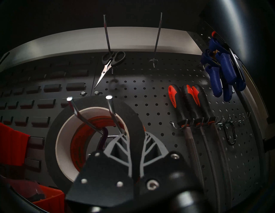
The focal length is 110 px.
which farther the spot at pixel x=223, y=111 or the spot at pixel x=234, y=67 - the spot at pixel x=223, y=111
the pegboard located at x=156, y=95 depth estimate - 271mm
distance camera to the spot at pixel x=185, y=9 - 370mm
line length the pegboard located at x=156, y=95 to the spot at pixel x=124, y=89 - 85mm
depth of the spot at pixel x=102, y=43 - 574mm
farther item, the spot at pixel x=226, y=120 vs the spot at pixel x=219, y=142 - the spot at pixel x=226, y=120
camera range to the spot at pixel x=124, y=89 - 277mm
